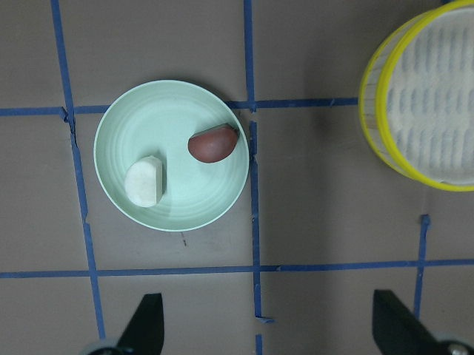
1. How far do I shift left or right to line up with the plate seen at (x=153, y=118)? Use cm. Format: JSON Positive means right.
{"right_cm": -12.6}
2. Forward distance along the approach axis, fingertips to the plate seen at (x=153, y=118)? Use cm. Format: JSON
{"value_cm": 30.1}
